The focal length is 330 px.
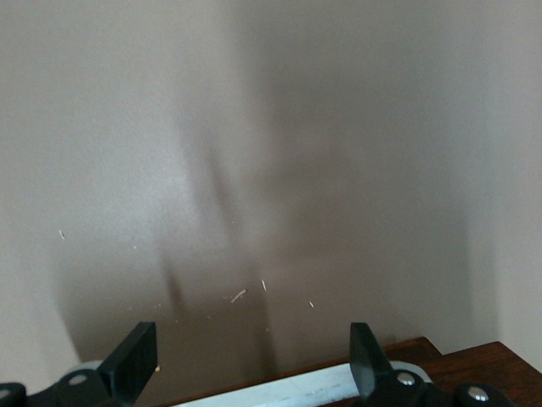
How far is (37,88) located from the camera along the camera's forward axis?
234mm

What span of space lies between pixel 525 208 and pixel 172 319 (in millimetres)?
331

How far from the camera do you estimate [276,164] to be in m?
0.264

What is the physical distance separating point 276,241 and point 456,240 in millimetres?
164

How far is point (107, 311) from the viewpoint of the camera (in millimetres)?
275

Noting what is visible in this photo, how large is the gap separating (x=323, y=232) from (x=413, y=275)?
3.80 inches

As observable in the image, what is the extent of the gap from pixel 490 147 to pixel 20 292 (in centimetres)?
41.0

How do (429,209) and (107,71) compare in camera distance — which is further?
(429,209)

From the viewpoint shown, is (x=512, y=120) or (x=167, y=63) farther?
(x=512, y=120)

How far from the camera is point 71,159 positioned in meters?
0.247

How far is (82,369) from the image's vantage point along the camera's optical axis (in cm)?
11.4

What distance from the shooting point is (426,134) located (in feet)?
0.890

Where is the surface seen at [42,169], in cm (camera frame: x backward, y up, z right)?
(-24.6, 2.9, -17.5)

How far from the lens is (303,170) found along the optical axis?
10.53 inches

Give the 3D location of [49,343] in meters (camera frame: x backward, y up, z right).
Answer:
(-0.276, -0.116, -0.190)

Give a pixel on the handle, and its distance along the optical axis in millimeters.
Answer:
(279, 391), 237 millimeters

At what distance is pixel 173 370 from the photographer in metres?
0.294

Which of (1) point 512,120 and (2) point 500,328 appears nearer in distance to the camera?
(1) point 512,120
